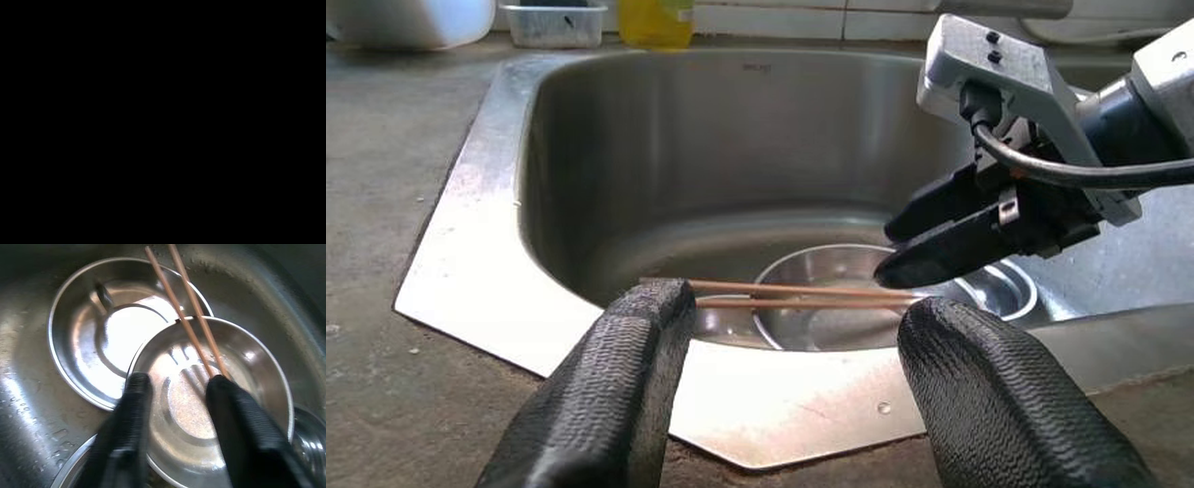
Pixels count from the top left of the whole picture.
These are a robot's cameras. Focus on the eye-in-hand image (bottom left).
- the steel plate seen at (91, 330) to the spot at (312, 426) straight line: 11.8 inches
- the steel plate seen at (91, 330) distance from lens: 9.6 inches
- camera range gap the spot at (121, 288) over the spot at (6, 430): 2.3 inches
- farther object (the spot at (312, 452) | the spot at (30, 378)): The spot at (312, 452)
- the spot at (197, 273) z-depth: 11.6 inches
- the spot at (312, 426) distance from viewpoint: 10.3 inches
